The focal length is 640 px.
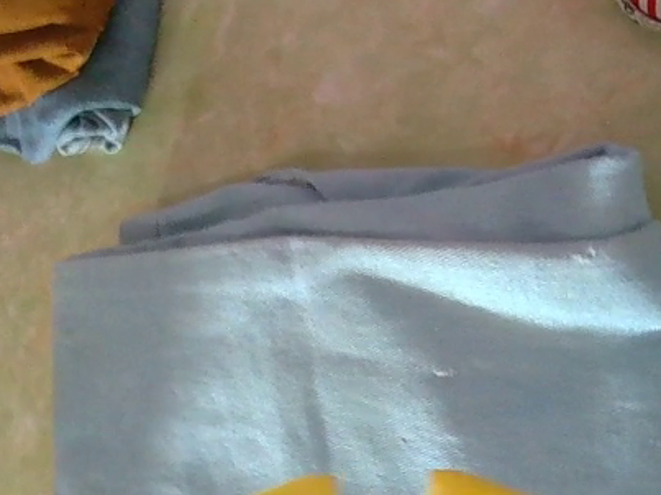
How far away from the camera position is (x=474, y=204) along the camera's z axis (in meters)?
0.243

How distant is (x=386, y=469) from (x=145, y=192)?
0.254 meters

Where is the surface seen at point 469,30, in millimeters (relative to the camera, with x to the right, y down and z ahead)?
(67, -104, 302)

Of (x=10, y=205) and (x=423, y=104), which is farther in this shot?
(x=10, y=205)

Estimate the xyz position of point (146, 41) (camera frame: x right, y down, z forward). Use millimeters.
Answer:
(-121, -136, 430)

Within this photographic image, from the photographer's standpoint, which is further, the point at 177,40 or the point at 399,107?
the point at 177,40

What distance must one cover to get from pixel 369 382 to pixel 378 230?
0.062m

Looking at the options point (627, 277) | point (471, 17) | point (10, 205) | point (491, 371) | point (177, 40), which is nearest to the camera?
point (627, 277)

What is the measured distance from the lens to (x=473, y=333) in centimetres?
24.2

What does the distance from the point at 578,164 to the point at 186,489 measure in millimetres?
239

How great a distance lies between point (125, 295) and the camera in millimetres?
354

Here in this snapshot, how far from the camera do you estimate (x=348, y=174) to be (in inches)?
12.46

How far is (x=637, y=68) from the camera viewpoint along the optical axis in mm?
254

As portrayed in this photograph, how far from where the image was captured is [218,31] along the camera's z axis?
1.328 ft

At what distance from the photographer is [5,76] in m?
0.442

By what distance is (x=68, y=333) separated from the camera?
37.9cm

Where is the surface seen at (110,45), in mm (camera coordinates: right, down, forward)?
(-140, -130, 419)

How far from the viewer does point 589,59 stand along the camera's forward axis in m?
0.266

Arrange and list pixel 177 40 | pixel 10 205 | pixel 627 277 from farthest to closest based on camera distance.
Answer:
1. pixel 10 205
2. pixel 177 40
3. pixel 627 277

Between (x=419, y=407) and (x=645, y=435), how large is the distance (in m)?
0.083

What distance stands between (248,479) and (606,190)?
20.2cm

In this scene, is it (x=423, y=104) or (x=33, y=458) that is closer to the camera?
(x=423, y=104)

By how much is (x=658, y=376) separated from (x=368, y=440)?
115 millimetres
